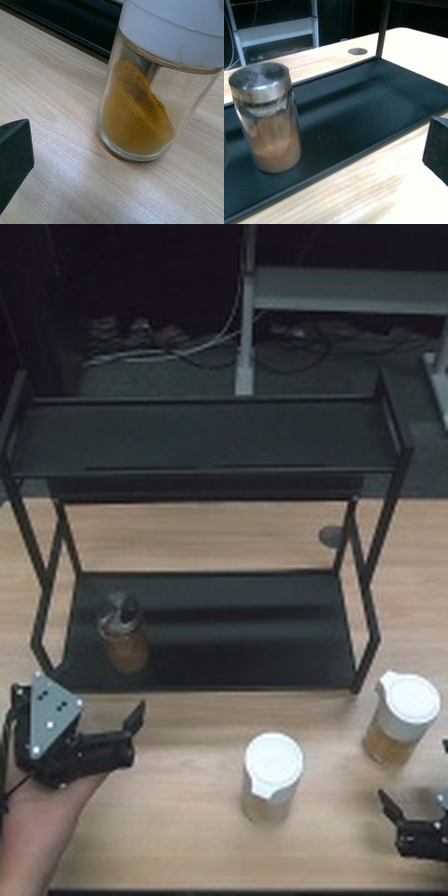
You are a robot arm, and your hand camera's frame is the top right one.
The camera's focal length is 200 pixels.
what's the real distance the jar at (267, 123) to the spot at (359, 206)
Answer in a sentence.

The spot at (359, 206) lies at a distance from the jar at (267, 123) of about 10 centimetres.

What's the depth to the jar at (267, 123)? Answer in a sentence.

The depth of the jar at (267, 123) is 16 centimetres.

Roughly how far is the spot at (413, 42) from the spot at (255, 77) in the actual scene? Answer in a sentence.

distance from the spot at (413, 42) to the spot at (255, 77) is roughly 46 centimetres

